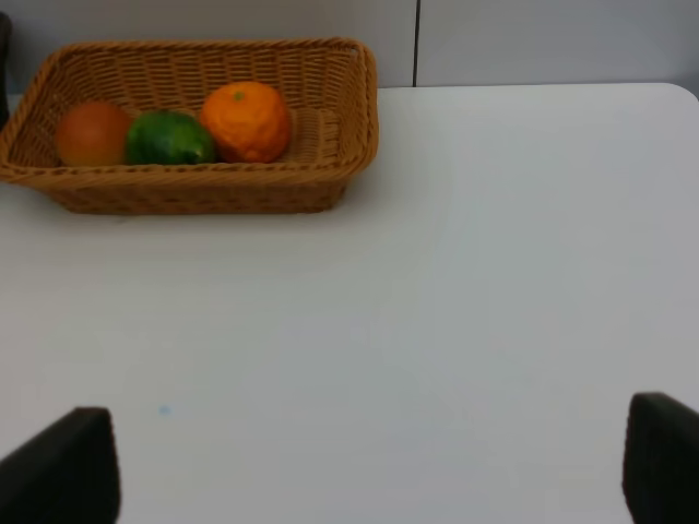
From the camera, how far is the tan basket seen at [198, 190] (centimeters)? around 51.3 centimeters
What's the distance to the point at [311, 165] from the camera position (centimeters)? around 50.1 centimeters
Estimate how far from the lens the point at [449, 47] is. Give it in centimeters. around 65.6 centimeters
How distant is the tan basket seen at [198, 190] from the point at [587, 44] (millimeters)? around 411 millimeters
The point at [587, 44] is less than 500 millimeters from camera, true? no
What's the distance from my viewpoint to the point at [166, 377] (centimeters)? around 44.7 centimeters
